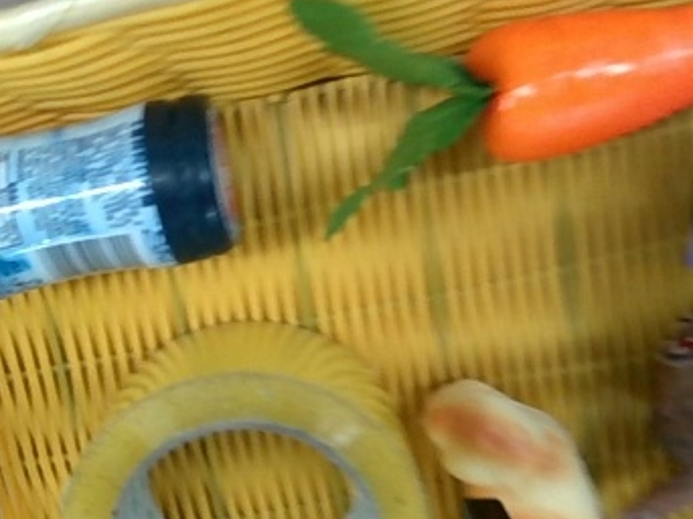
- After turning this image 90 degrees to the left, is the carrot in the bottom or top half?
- Top.
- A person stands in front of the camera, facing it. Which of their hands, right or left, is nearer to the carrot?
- Left.
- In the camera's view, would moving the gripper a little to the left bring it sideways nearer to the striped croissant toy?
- No.
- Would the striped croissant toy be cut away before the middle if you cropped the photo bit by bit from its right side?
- Yes.
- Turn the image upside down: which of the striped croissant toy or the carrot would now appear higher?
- The striped croissant toy.
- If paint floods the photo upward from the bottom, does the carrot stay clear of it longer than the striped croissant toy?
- Yes.
